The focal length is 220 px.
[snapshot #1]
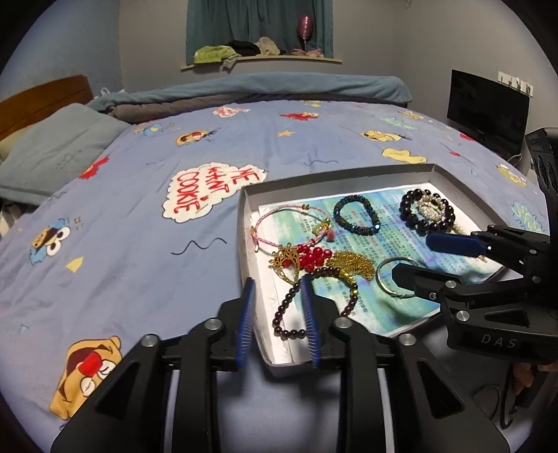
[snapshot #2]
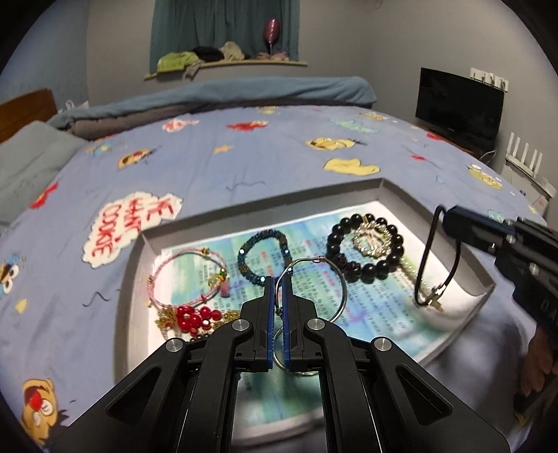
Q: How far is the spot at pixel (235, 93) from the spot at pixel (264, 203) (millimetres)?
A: 914
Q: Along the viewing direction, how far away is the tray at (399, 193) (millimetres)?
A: 229
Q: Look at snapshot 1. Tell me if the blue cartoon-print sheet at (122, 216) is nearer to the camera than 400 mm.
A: yes
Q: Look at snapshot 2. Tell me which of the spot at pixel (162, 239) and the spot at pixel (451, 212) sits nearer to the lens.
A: spot at pixel (451, 212)
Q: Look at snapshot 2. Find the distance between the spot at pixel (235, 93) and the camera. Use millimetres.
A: 858
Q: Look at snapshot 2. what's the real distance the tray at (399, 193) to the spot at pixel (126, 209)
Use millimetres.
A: 373
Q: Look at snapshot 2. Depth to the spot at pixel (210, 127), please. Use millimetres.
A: 602
